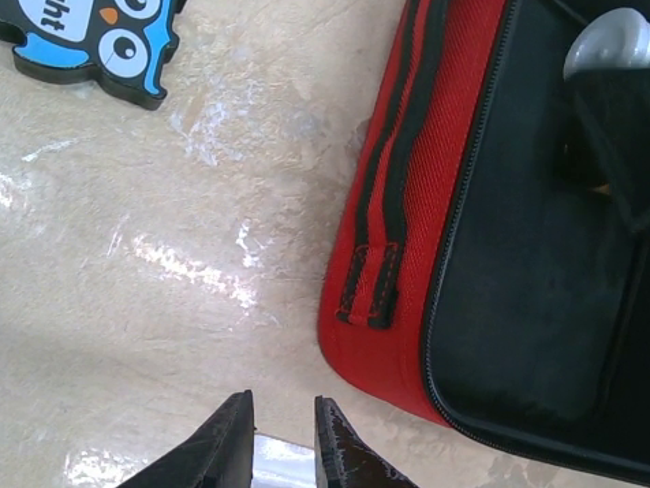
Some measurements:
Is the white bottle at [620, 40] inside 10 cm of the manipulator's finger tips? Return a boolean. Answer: False
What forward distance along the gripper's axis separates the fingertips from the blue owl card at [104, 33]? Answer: 12.8 cm.
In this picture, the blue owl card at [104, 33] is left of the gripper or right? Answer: Left.
